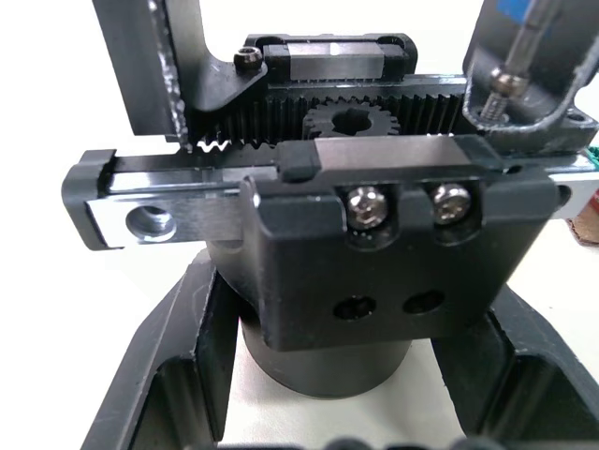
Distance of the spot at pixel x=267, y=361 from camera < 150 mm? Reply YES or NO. YES
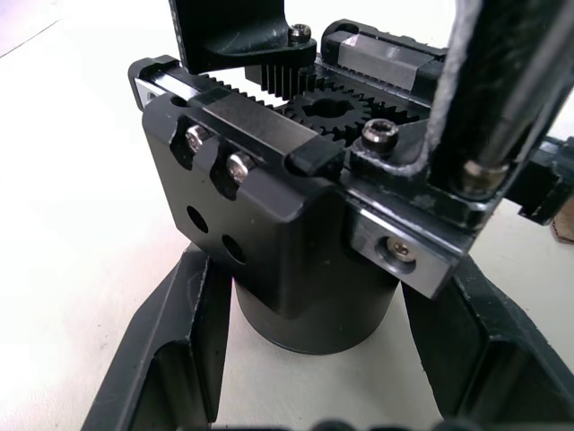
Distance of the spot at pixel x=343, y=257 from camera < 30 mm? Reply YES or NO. NO
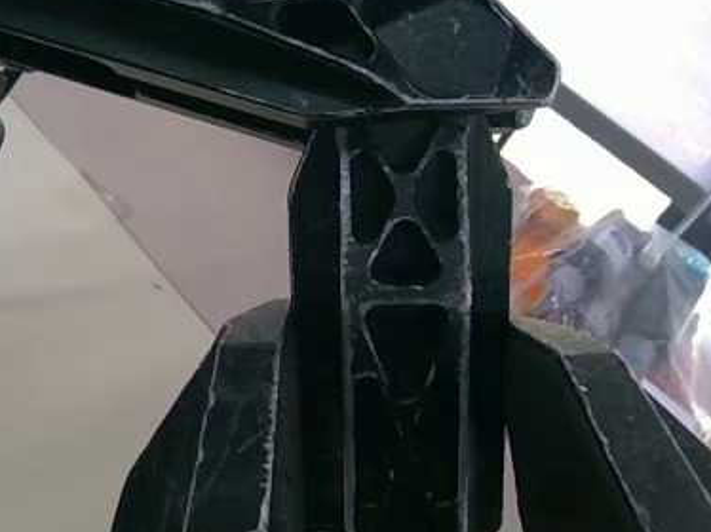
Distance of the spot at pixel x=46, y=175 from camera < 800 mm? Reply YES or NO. YES
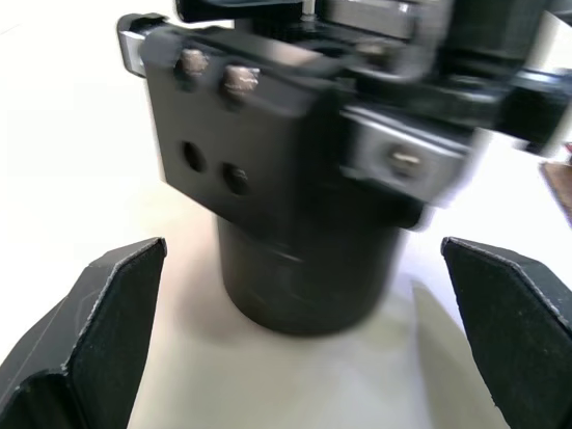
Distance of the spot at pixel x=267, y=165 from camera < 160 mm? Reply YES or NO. YES
